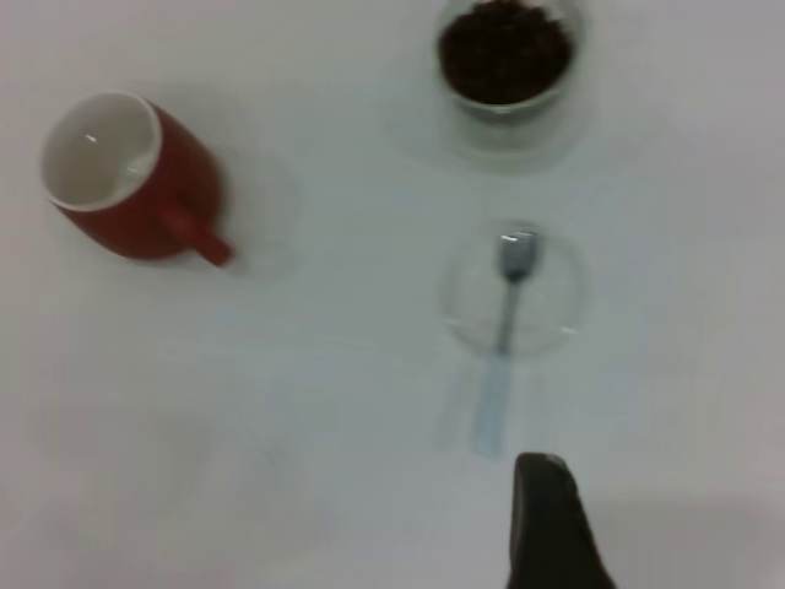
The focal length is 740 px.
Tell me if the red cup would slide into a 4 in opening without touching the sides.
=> Yes.
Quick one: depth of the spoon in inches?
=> 18.5
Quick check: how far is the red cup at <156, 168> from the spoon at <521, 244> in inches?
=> 8.8
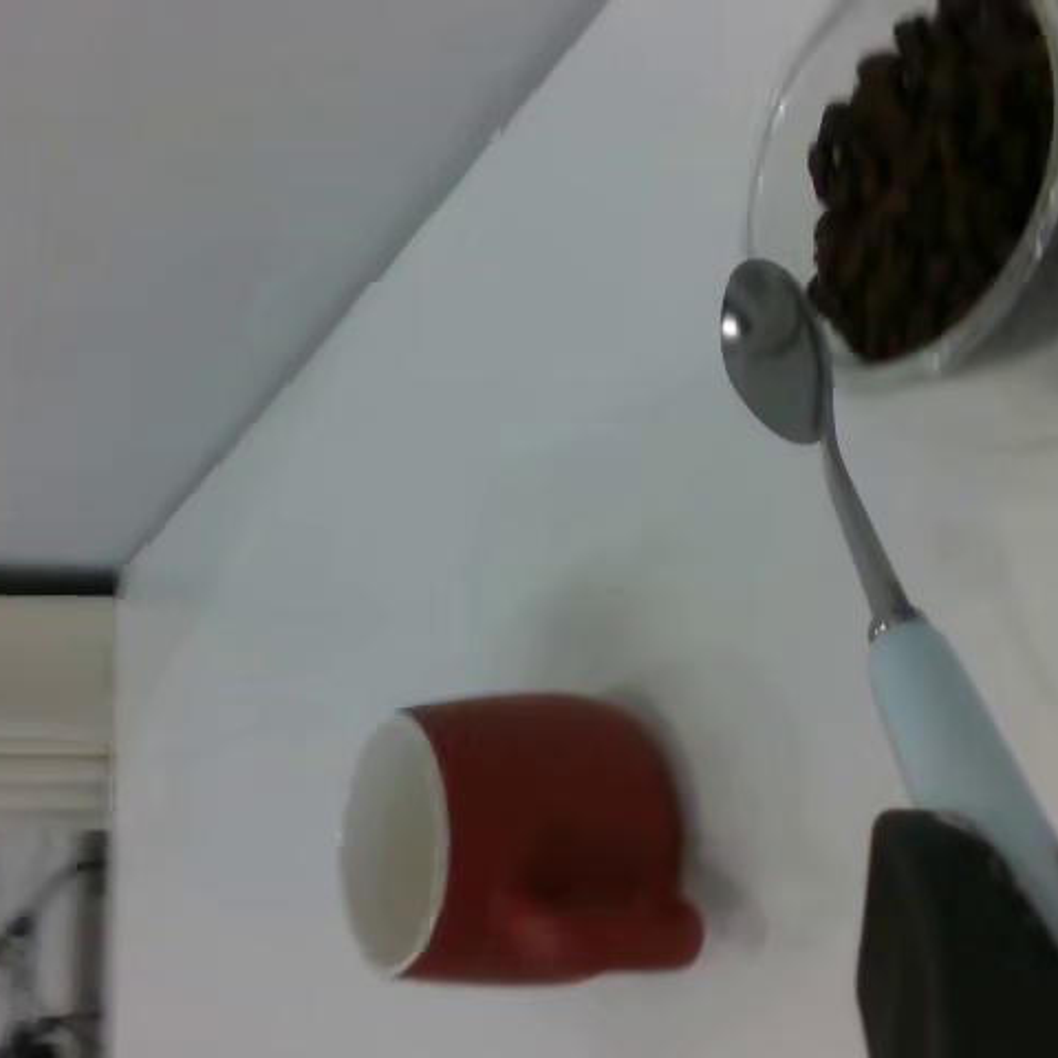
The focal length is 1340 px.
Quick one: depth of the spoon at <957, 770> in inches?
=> 5.1
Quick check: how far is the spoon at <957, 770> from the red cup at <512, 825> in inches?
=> 10.5
